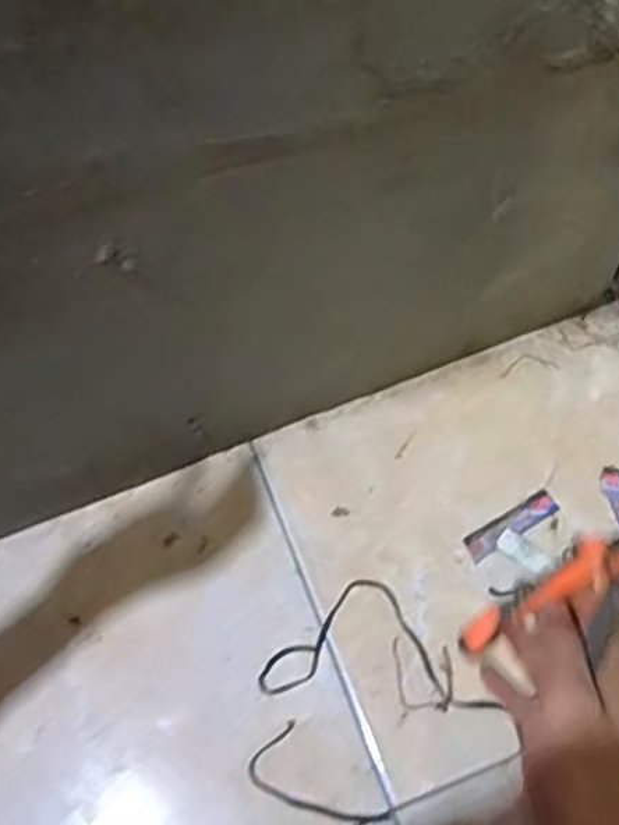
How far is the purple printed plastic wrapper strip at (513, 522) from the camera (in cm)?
72.0
